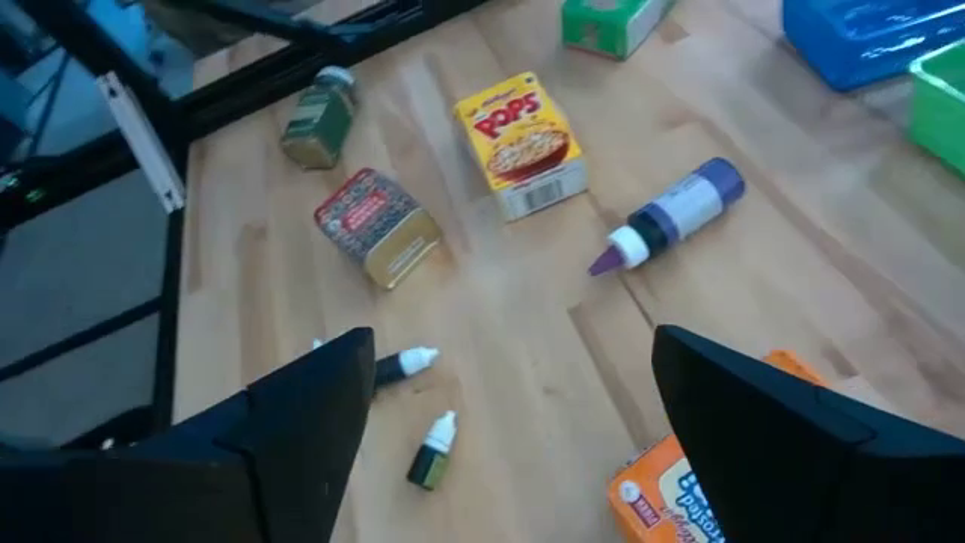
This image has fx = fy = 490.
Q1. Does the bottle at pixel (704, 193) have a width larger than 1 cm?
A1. yes

